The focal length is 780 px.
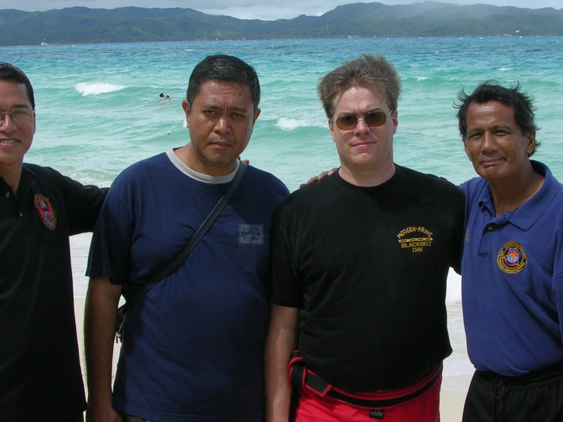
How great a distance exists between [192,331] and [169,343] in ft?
0.31

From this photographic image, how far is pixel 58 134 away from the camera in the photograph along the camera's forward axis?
22.7 metres

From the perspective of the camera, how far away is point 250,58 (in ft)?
189

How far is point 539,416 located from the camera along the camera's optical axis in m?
2.54

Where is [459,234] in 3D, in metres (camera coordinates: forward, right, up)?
(2.82, 0.65, -0.08)

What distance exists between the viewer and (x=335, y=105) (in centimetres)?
283

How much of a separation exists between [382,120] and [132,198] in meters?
0.95

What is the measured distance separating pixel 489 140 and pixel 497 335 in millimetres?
661

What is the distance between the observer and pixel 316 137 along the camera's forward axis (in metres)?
20.3

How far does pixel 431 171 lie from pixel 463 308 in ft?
43.1

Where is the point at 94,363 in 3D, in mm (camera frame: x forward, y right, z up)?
(2869, -684, -555)

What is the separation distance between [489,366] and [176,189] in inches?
49.9

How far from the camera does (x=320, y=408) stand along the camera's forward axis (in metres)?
2.75

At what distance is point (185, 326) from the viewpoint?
109 inches

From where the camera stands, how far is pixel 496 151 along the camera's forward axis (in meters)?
2.65

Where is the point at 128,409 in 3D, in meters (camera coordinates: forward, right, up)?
(2.84, -0.55, -0.72)

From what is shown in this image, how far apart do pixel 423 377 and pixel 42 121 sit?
79.2 feet

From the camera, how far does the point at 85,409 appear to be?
302cm

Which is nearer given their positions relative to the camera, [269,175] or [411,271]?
[411,271]
